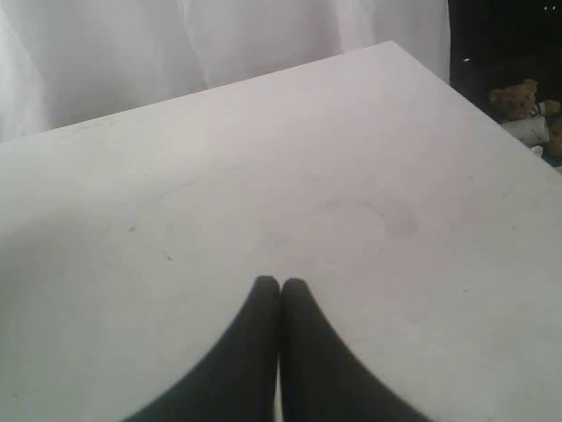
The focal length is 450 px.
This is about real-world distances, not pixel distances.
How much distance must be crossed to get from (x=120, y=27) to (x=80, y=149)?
8.34 inches

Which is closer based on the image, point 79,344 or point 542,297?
point 542,297

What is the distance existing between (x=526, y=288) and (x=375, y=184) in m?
0.159

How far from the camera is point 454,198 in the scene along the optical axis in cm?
38.4

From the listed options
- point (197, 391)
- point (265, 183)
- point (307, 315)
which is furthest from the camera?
point (265, 183)

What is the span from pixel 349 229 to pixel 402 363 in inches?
5.03

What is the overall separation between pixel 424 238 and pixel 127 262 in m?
0.257

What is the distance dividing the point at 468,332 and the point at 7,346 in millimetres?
339

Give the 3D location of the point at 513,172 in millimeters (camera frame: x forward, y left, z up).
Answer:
(393, -202, 34)

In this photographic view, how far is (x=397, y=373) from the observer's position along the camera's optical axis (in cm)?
27.7

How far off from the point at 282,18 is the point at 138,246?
468mm

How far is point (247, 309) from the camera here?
0.328 ft

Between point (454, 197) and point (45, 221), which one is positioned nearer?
point (454, 197)

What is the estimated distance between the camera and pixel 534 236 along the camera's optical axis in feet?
1.097

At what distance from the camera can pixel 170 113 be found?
2.115ft

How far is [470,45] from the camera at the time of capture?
1.852m

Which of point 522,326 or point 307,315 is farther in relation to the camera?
point 522,326

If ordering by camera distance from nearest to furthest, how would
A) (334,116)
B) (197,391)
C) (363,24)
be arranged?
(197,391) → (334,116) → (363,24)

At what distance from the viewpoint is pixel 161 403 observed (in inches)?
2.58

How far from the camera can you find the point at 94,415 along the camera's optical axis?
299 mm

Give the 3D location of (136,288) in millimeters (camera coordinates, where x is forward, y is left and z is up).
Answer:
(380, 120, -64)

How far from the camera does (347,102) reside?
558mm

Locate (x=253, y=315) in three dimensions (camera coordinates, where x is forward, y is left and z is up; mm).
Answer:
(95, 6, -22)
